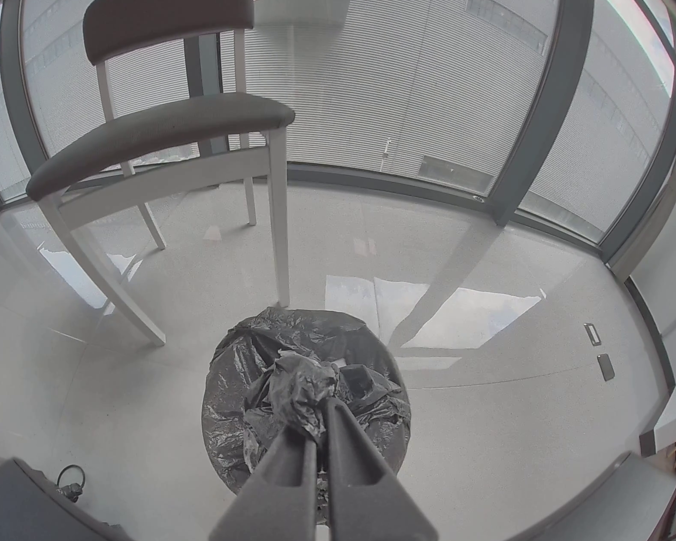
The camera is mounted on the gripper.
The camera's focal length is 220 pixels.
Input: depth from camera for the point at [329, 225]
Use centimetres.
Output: 81.9
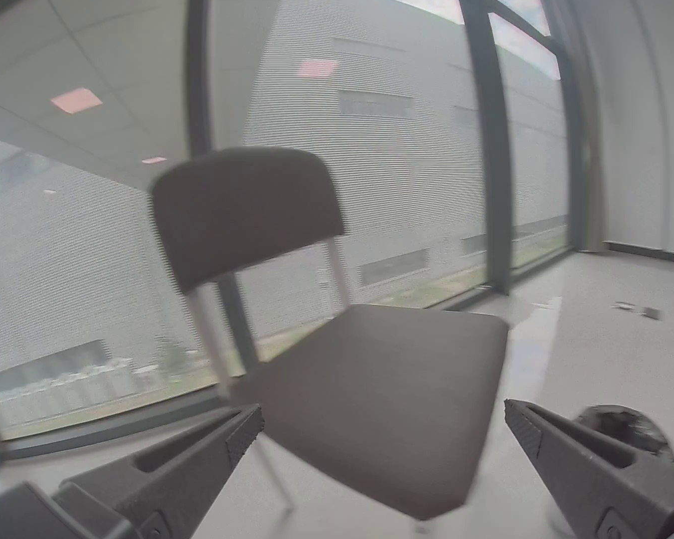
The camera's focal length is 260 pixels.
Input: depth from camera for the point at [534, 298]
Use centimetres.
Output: 131.5
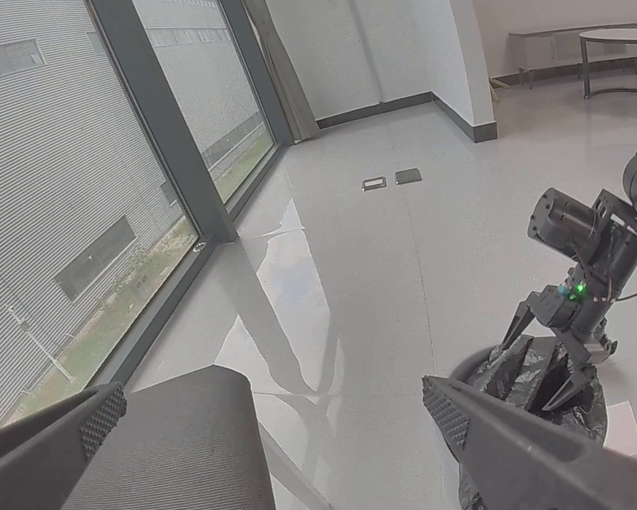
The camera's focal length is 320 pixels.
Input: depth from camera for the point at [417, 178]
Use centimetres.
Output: 148.6
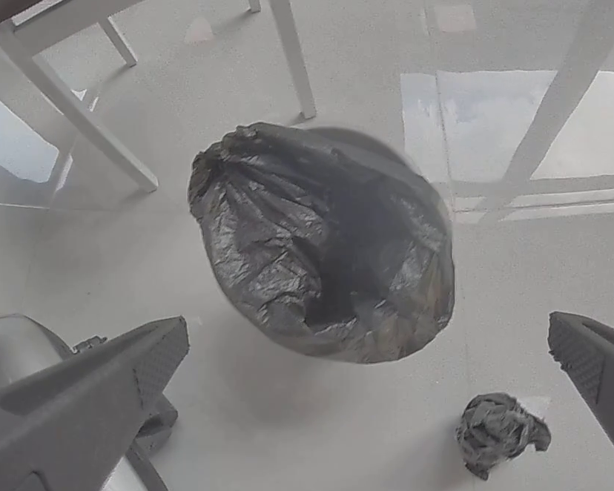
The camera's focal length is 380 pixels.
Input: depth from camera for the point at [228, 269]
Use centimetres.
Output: 37.5
